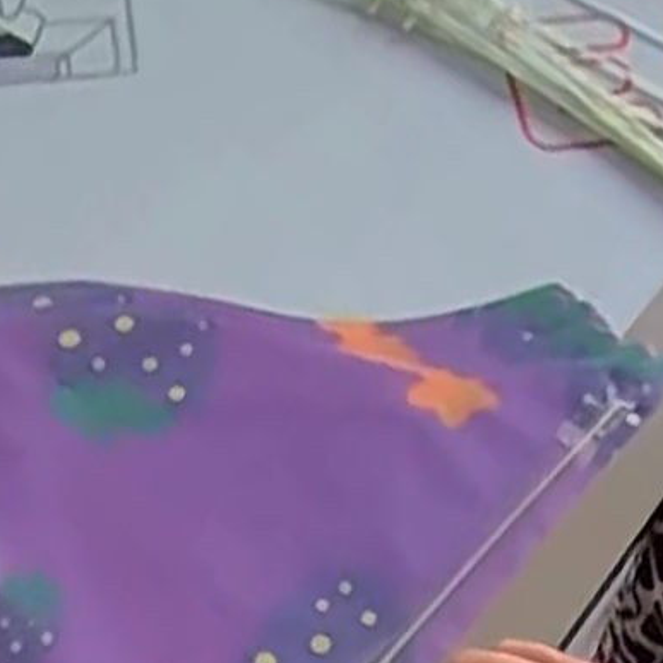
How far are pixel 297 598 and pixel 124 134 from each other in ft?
0.938

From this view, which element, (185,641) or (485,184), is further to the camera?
(485,184)

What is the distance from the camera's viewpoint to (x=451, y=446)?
1.761 feet

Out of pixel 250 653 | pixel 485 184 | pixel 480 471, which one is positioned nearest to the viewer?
pixel 250 653

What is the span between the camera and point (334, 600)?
493 mm

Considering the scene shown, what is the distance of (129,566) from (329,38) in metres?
0.307

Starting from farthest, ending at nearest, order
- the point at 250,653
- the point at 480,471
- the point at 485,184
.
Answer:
the point at 485,184 → the point at 480,471 → the point at 250,653

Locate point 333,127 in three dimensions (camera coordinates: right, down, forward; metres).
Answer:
(0.001, -0.100, 0.675)

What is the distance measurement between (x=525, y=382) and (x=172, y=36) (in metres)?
0.266

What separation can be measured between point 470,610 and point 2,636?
0.565 ft

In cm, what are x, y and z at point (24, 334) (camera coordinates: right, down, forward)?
(-12.7, 0.2, 56.6)

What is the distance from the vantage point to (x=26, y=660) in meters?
0.478

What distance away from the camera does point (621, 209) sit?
24.85 inches

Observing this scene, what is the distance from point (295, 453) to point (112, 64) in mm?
243

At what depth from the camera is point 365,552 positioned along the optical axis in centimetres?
50.9

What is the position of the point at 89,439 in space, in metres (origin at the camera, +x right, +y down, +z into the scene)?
(-0.096, 0.044, 0.536)

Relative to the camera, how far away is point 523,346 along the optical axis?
565 millimetres

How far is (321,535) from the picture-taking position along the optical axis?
20.22 inches

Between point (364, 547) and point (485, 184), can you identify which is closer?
point (364, 547)

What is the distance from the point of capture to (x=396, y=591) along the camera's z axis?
0.497 meters

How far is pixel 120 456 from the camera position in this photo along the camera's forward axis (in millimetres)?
529

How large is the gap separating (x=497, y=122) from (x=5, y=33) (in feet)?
0.808
